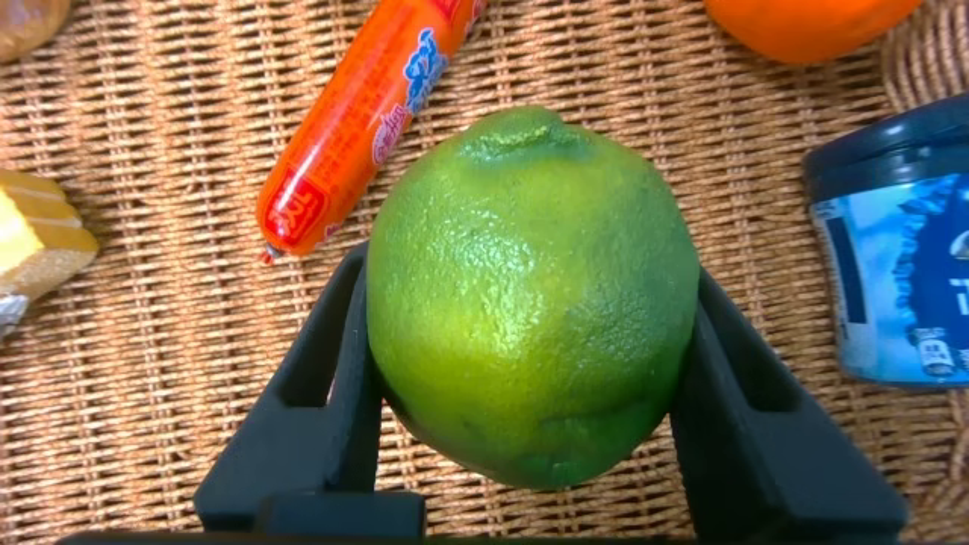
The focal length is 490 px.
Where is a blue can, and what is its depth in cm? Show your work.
Position in the image: (894, 241)
Endpoints: (886, 120), (886, 383)
Size in the image = 383 − 120 = 263 px
Physical size ≈ 8.1 cm
Distance = focal length × physical size / size in the image = 490 × 8.1 / 263 = 15.1 cm
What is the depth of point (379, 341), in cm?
9.4
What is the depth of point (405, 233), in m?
0.09
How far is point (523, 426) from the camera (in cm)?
8.3
